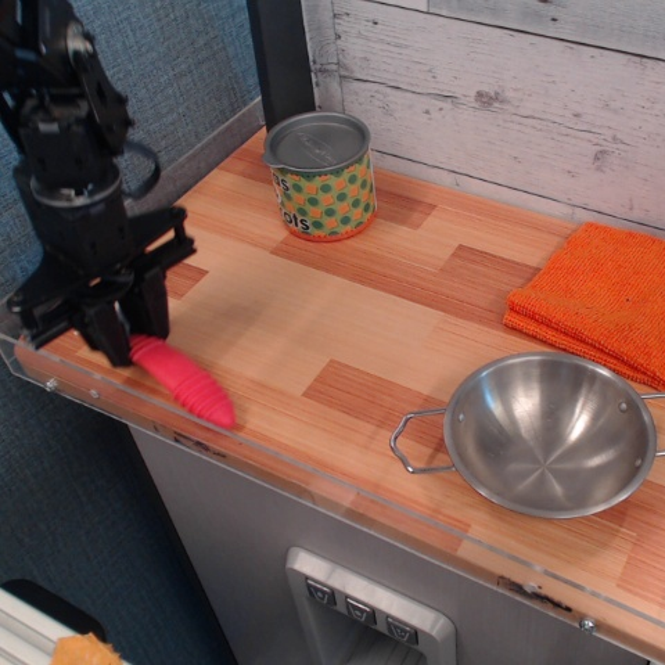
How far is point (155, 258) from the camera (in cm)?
44.8
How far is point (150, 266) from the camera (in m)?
0.443
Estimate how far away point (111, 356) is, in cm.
44.7
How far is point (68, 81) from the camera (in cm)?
34.2
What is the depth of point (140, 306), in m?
0.463
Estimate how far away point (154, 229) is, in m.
0.443
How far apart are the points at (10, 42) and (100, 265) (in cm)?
13.6
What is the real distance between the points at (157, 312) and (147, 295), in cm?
1.3
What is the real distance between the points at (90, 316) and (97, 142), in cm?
8.9
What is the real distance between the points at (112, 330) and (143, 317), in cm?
3.3
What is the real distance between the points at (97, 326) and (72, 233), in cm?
5.3
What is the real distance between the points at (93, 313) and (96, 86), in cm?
11.6
